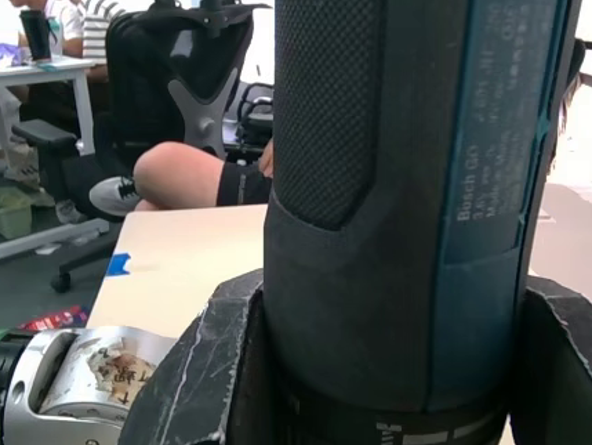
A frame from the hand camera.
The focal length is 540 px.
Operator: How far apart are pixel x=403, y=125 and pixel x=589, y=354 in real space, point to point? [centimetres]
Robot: approx. 3.5 cm
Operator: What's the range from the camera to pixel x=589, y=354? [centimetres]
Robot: approx. 6.0 cm
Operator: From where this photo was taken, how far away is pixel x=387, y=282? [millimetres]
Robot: approx. 60 mm
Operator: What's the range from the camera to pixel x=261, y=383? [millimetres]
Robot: approx. 72 mm
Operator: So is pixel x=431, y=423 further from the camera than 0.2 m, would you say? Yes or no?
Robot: no
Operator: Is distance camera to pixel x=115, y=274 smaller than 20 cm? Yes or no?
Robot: no
